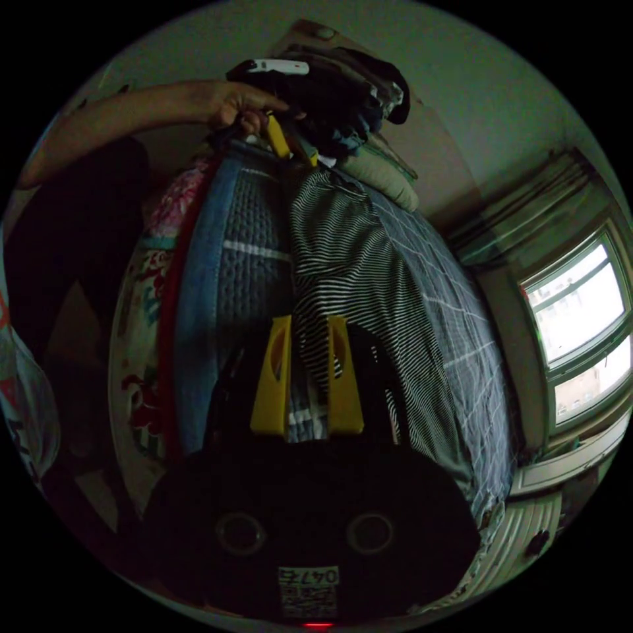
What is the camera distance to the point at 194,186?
0.341m

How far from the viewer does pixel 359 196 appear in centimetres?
57.0

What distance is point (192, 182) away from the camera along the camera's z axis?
0.343m

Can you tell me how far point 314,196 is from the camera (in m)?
0.444

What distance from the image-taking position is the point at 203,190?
13.85 inches

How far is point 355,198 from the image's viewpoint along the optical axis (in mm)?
571
